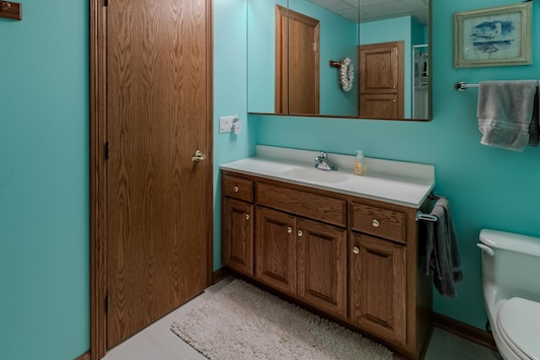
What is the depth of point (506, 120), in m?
1.689
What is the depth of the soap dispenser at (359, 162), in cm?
228.1
